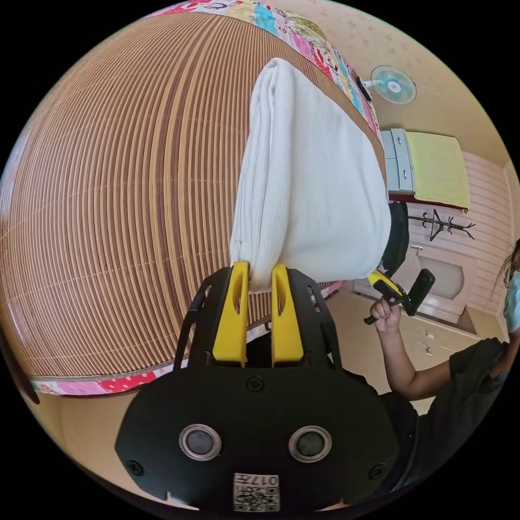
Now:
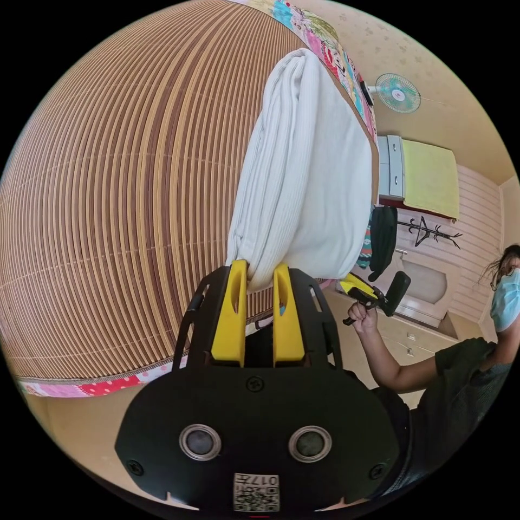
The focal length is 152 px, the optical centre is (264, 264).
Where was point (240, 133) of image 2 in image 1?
[237, 150]
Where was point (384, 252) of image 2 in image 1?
[397, 249]
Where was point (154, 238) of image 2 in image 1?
[168, 250]
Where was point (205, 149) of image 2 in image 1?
[206, 169]
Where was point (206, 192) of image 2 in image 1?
[211, 208]
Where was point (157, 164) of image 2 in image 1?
[165, 188]
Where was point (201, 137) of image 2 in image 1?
[202, 159]
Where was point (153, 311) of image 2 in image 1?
[169, 313]
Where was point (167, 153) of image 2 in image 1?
[173, 178]
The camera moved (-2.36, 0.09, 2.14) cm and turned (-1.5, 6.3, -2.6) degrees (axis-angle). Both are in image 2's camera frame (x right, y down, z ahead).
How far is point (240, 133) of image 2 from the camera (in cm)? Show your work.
Same point in image 1: (237, 150)
Lens distortion: too large to triangulate
Depth by eye ≈ 19.2 cm
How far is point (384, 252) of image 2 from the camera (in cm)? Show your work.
Same point in image 1: (397, 249)
Lens distortion: too large to triangulate
Depth by eye ≈ 80.4 cm
